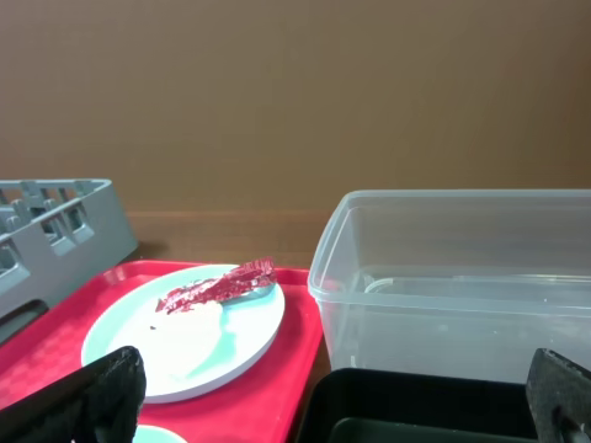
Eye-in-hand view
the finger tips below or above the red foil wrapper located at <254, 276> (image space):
below
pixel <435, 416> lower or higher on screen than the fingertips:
lower
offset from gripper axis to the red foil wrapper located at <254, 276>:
0.087 meters left, 0.153 meters down
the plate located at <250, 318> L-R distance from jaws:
0.085 meters left
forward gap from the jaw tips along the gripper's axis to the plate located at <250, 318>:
0.244 meters
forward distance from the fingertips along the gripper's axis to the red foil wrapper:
0.281 meters
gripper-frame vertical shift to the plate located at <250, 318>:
0.178 meters down
